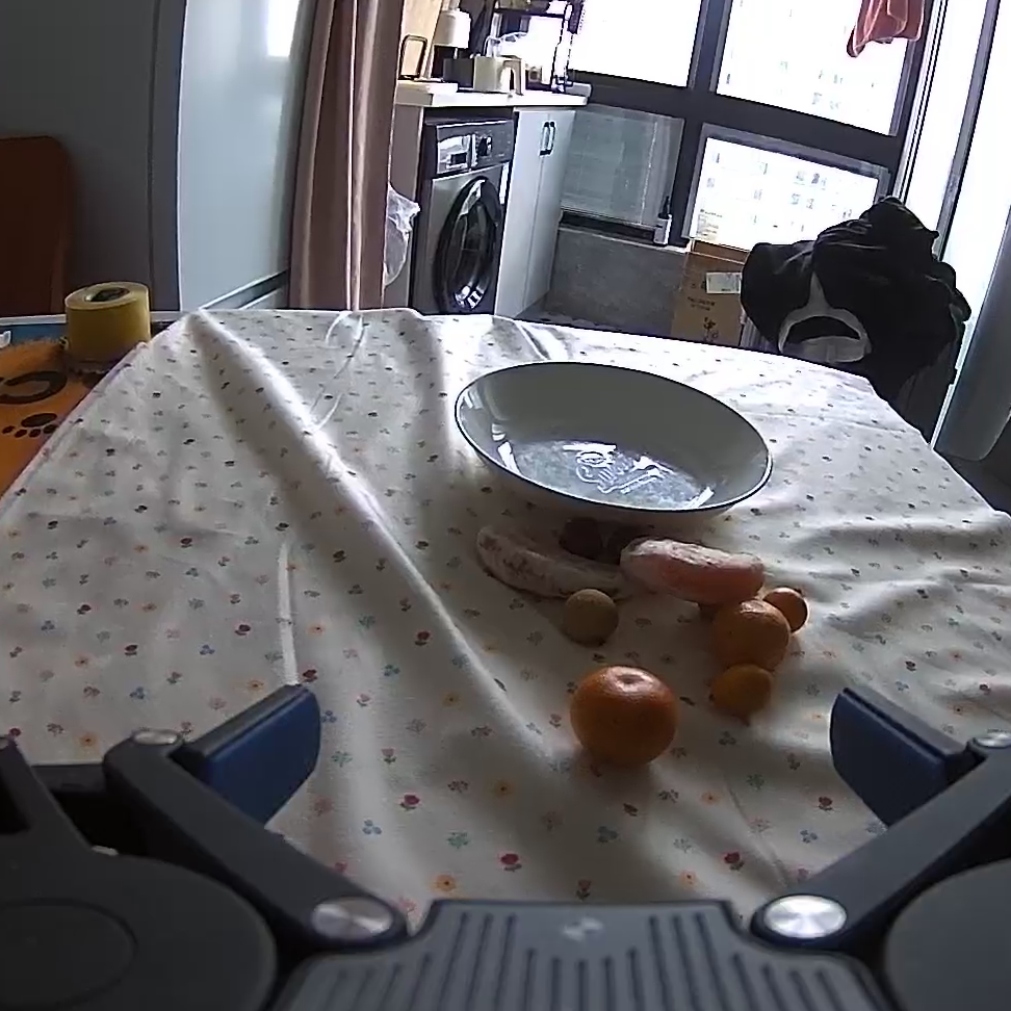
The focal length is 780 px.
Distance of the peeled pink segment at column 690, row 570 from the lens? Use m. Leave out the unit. 0.378
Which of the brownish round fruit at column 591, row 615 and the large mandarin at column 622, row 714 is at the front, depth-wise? large mandarin
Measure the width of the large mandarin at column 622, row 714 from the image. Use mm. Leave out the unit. 44
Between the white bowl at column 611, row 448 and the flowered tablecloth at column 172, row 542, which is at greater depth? white bowl
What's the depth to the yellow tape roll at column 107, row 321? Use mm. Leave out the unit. 558
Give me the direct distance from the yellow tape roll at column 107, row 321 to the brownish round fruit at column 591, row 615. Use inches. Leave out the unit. 19.5
